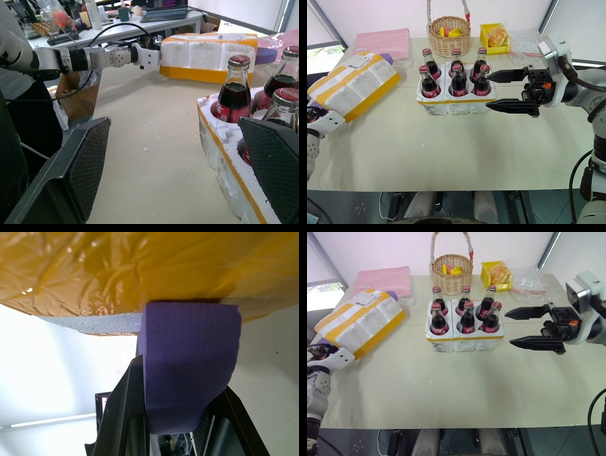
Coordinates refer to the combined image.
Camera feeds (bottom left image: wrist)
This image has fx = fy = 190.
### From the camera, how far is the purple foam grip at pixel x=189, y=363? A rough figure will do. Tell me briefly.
Depth: 6cm.

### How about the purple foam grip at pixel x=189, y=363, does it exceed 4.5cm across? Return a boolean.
False

